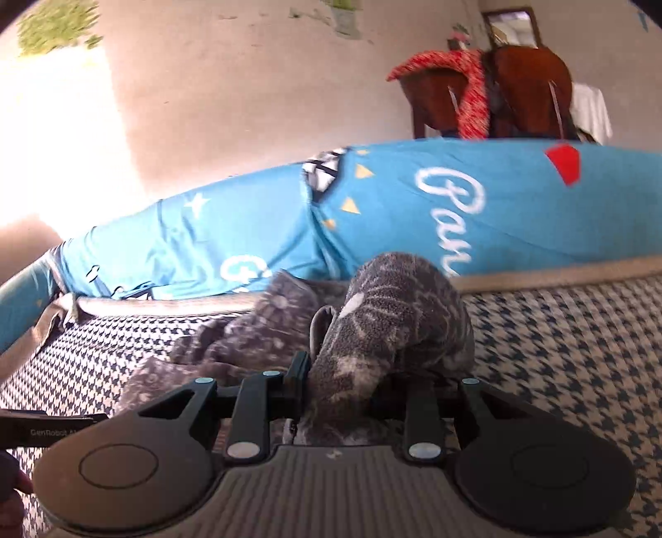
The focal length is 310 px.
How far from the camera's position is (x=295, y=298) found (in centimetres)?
32.8

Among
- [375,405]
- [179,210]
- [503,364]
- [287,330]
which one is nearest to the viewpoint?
[375,405]

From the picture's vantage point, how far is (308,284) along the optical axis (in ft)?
1.181

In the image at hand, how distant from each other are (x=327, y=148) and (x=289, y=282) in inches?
38.56

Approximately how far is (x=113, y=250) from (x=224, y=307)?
0.299 metres

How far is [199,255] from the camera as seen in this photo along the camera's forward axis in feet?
1.422

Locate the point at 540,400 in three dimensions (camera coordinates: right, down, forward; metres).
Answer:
(0.163, 0.090, 0.191)

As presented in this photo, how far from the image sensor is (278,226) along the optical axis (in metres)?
0.394

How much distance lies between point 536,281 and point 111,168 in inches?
41.07

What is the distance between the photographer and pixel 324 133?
111.7 cm

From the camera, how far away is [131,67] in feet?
2.016

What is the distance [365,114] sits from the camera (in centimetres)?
121.1

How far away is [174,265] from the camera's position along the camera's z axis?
448 mm

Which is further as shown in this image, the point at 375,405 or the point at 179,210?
the point at 179,210

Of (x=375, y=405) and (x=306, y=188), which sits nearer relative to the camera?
(x=375, y=405)

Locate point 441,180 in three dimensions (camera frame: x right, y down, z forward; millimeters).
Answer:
(126, -125, 333)

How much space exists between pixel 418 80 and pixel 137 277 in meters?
1.239

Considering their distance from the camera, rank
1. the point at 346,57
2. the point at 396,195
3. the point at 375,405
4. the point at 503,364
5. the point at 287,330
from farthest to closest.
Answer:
the point at 346,57 > the point at 396,195 > the point at 287,330 > the point at 503,364 > the point at 375,405

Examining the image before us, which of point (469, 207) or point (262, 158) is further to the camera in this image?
point (262, 158)

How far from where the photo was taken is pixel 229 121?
0.884 m

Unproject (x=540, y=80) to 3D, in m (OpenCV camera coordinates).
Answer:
(0.674, -0.671, 0.660)

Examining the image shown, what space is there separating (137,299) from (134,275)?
44mm

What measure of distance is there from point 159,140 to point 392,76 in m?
0.913
